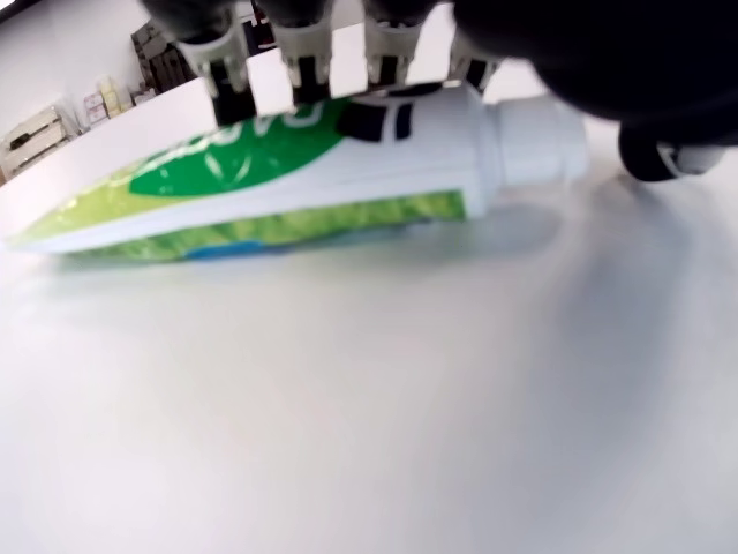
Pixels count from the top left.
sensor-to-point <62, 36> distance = 3.76 metres.
